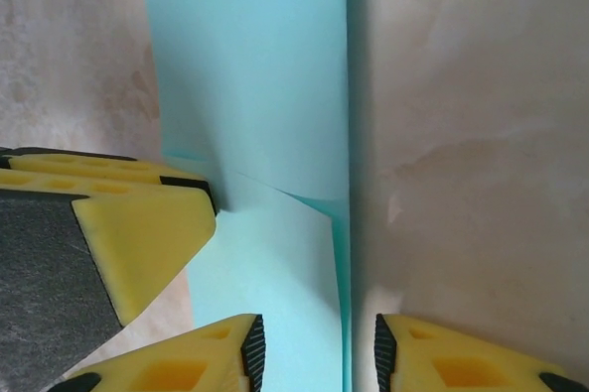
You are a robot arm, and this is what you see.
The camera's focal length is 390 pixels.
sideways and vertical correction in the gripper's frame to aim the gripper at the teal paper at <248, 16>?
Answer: Left 1.9cm and up 6.8cm.
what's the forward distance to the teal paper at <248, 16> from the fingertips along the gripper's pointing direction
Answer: 4.5cm.
